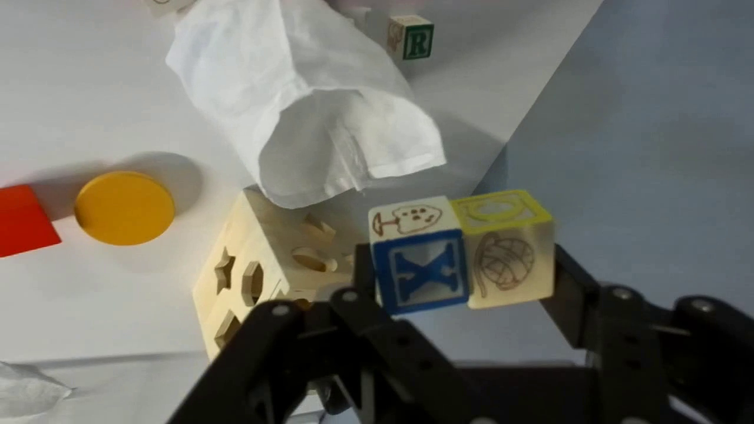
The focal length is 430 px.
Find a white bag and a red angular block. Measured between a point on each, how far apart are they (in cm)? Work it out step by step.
White bag: pixel (291, 80), depth ~ 21.3 cm
Red angular block: pixel (27, 231), depth ~ 32.0 cm
Difference across the image ~ 23.2 cm
Depth difference = 32.0 - 21.3 = 10.7 cm
Total distance = sqrt(difference across the image**2 + depth difference**2) = sqrt(23.2**2 + 10.7**2) = 25.5 cm
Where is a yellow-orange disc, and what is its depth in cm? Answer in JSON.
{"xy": [124, 202], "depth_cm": 35.5}
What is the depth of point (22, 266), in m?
0.369
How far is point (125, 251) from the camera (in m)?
0.405
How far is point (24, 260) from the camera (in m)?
0.366
